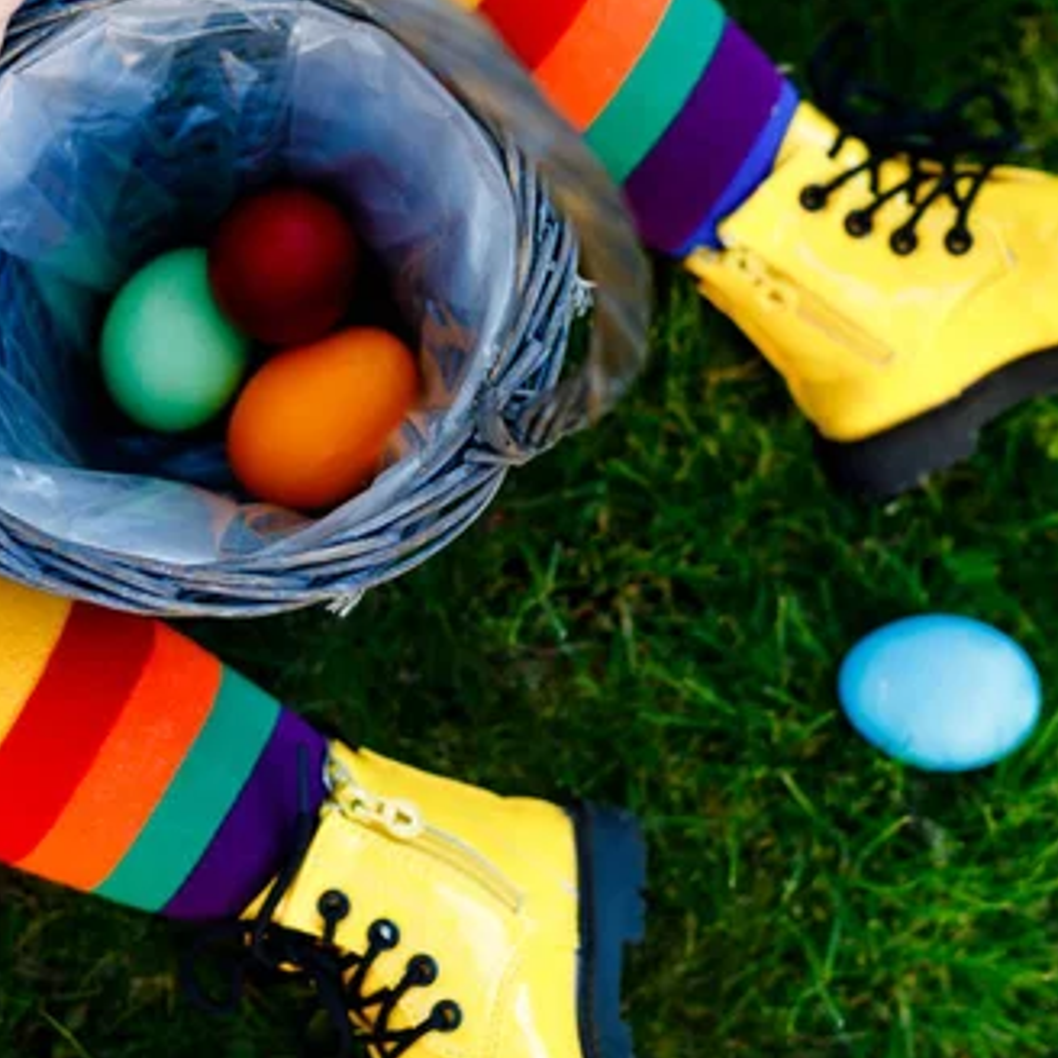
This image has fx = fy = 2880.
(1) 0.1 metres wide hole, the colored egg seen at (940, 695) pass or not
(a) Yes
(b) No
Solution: (a) Yes
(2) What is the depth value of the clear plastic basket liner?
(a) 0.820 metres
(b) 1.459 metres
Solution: (a) 0.820 metres
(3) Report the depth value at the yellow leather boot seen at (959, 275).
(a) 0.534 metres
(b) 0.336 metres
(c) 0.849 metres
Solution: (c) 0.849 metres
